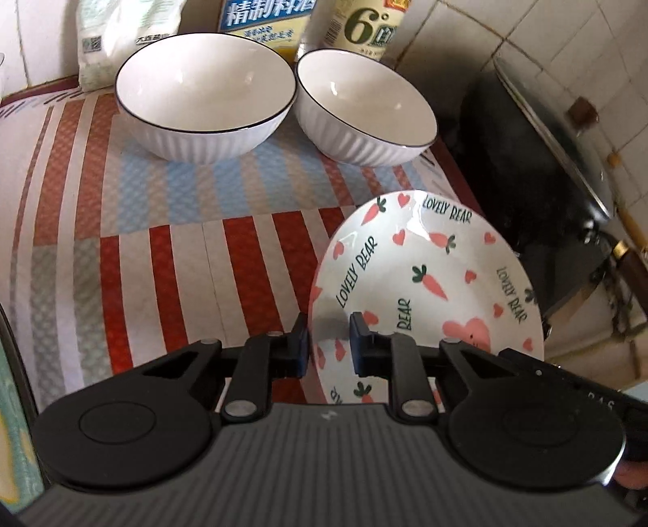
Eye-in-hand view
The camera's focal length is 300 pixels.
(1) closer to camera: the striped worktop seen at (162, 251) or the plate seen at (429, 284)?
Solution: striped worktop
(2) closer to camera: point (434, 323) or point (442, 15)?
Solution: point (434, 323)
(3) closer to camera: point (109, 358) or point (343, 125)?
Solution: point (109, 358)
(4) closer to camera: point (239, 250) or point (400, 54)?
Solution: point (239, 250)
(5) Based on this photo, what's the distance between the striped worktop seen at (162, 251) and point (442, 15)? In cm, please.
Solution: 39.4
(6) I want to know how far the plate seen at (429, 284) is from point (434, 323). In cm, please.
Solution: 2.9
